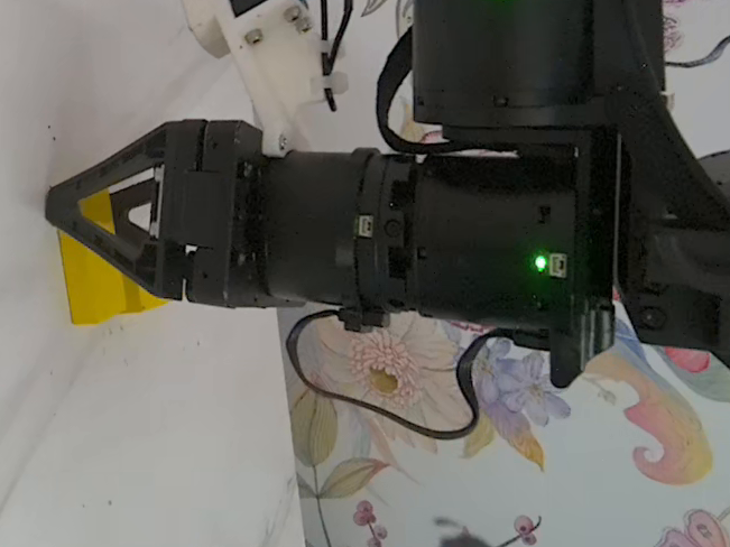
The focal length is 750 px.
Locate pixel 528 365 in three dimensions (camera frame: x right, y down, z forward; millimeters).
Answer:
(113, 63, 697)

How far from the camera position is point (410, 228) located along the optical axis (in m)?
0.278

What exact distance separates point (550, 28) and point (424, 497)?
0.521 metres

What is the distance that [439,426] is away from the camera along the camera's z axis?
70.9 cm

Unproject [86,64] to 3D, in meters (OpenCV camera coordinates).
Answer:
(-0.140, -0.101, 0.369)

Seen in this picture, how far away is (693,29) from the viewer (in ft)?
2.180

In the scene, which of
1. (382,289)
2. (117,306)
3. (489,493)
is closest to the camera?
(382,289)

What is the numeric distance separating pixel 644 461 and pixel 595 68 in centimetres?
48.3

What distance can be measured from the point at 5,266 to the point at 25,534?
100 millimetres

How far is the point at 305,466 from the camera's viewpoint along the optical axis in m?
0.728

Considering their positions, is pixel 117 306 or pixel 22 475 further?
pixel 117 306

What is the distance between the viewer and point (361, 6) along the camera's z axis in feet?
2.301

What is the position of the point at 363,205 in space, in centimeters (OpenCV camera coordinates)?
(-0.2, -2.3, 28.0)

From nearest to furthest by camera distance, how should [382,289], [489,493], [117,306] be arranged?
[382,289]
[117,306]
[489,493]

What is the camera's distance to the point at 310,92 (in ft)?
1.054

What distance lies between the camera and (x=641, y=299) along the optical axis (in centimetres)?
26.0

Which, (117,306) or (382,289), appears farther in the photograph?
(117,306)

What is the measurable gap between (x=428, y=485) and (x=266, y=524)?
7.22 inches

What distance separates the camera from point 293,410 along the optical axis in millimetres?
728

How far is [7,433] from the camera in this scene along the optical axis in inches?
11.15

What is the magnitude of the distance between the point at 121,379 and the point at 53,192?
109 millimetres
